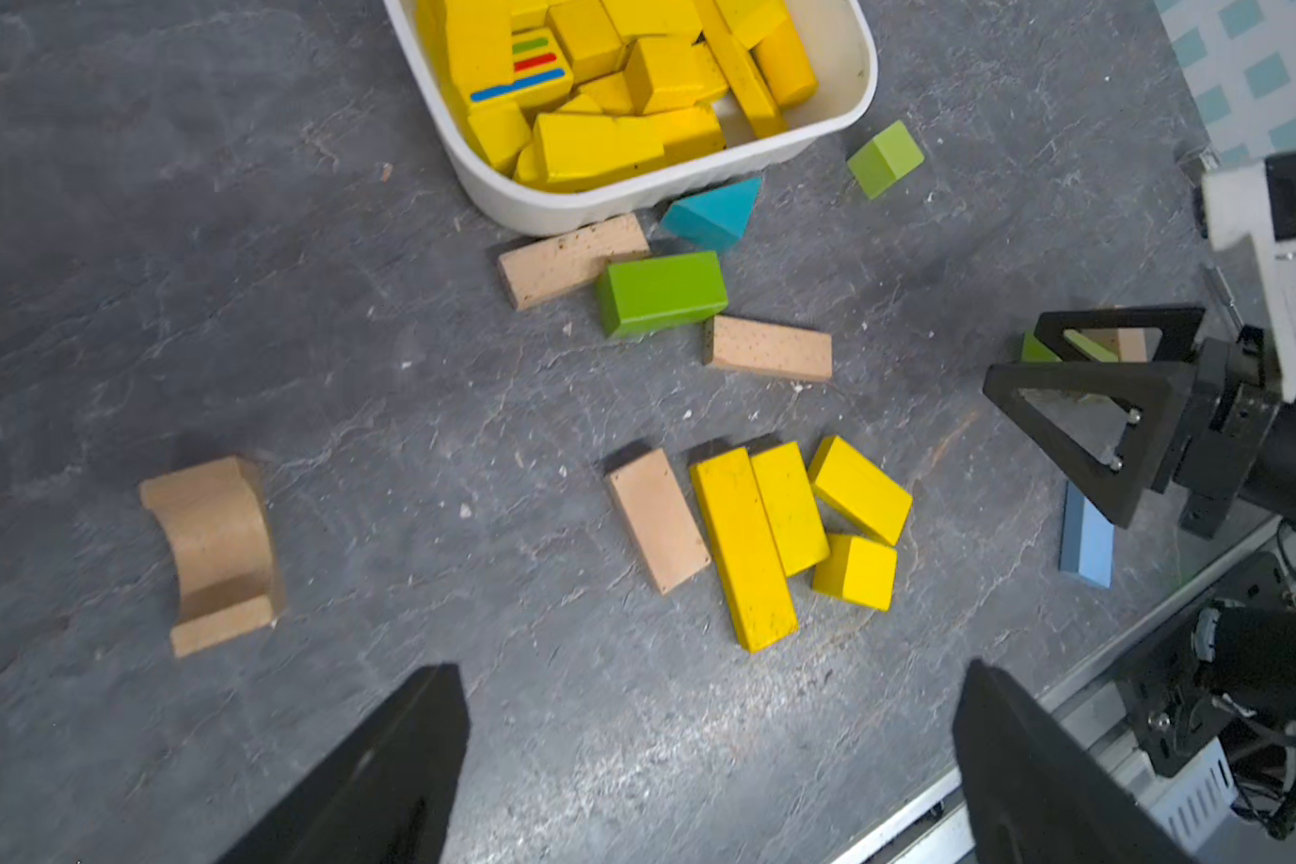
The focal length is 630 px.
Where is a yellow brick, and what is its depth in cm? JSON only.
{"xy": [856, 574], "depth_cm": 32.2}
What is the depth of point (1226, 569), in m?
0.478
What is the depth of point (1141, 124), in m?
0.563
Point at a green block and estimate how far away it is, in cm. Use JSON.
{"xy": [662, 292], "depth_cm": 31.4}
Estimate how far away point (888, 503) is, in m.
0.355
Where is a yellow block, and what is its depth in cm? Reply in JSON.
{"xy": [743, 547], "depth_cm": 31.6}
